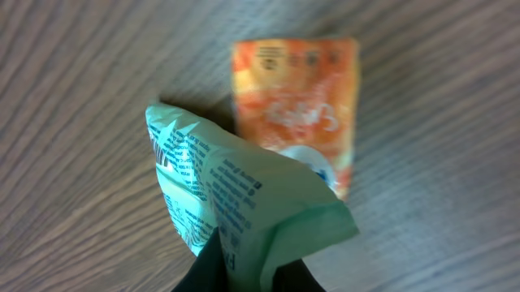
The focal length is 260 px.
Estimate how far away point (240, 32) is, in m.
0.13
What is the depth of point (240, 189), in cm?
7.3
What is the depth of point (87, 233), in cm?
19.8
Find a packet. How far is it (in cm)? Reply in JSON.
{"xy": [295, 74], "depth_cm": 11.6}
